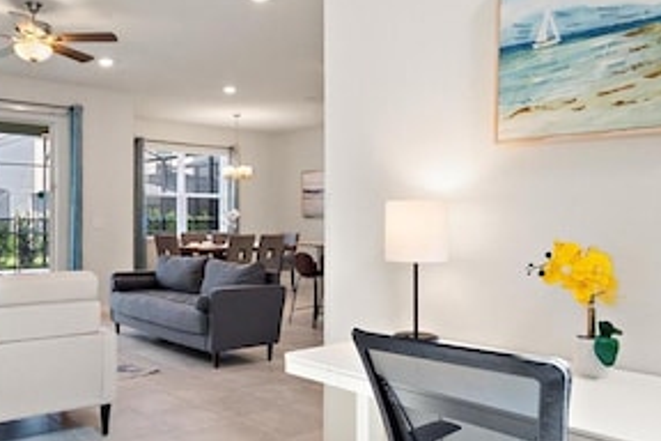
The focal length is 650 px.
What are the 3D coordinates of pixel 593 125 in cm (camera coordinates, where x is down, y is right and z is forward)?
(-30, 81, 223)

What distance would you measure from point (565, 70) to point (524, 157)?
0.32 metres

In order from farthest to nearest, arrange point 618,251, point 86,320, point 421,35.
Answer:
1. point 86,320
2. point 421,35
3. point 618,251

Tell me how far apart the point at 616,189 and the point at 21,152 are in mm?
7246

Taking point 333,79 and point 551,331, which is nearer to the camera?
point 551,331

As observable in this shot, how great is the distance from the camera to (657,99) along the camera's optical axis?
210cm

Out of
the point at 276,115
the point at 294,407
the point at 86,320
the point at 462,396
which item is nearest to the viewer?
the point at 462,396

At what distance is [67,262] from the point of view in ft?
25.0

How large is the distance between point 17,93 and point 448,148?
6.30 meters

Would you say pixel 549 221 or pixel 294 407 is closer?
pixel 549 221

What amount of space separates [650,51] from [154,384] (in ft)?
12.6

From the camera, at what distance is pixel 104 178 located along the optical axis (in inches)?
319

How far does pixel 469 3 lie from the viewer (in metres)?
2.55

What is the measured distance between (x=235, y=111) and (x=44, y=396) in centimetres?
710

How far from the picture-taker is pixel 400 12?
2.74 m

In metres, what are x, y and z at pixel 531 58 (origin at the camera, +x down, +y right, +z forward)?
(-0.55, 0.66, 2.37)

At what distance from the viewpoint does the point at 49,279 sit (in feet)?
10.9

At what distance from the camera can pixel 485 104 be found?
99.3 inches

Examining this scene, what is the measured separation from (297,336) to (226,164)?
561 cm

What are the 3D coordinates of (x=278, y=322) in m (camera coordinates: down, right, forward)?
(0.91, -0.50, 5.75)

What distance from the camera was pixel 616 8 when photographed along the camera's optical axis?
7.18 ft

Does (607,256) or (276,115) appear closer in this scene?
(607,256)

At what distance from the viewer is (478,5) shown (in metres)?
2.52
